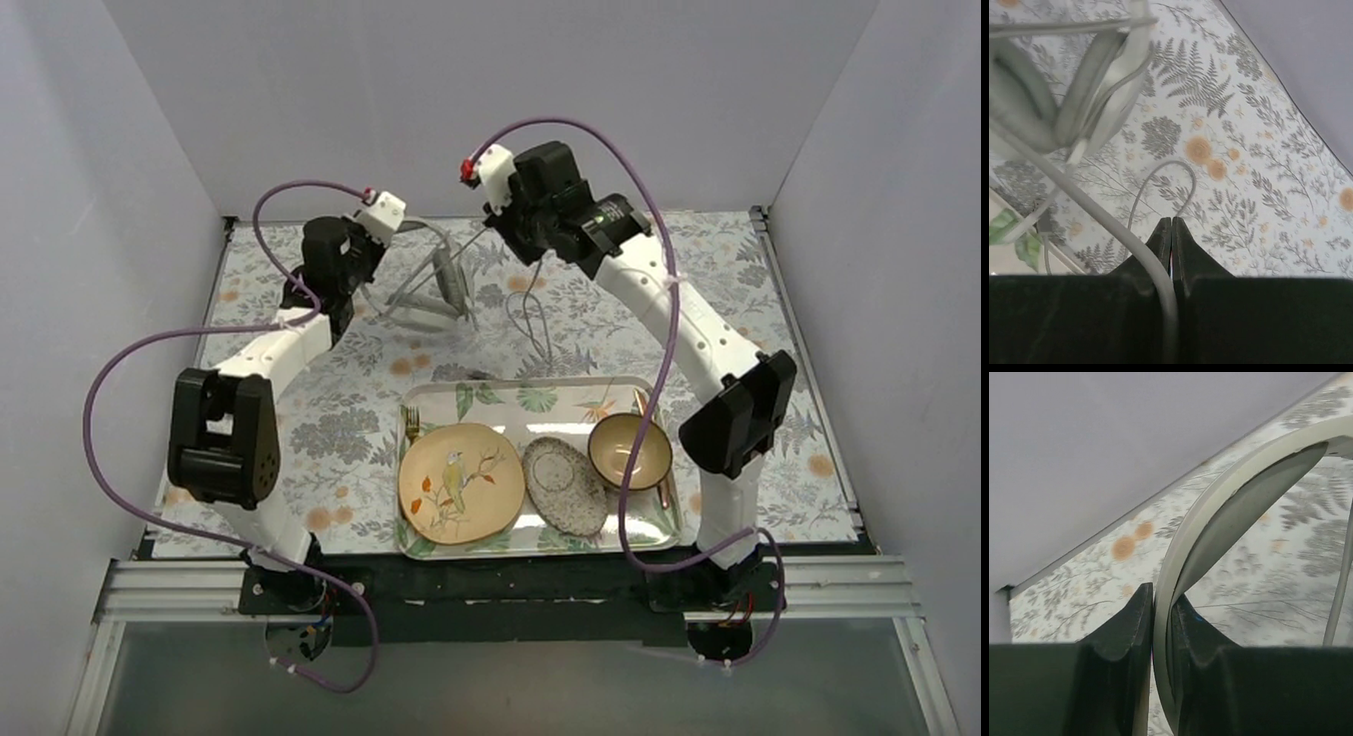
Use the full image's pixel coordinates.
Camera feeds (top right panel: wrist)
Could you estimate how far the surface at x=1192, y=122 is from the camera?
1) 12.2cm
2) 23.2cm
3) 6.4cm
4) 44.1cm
4
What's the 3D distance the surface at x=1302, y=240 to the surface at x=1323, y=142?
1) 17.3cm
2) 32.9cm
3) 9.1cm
1
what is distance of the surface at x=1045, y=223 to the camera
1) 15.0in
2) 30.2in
1
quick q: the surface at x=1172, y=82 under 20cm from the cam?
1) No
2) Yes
1
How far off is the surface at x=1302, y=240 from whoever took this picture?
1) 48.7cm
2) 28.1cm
1
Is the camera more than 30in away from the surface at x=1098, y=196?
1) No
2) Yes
1
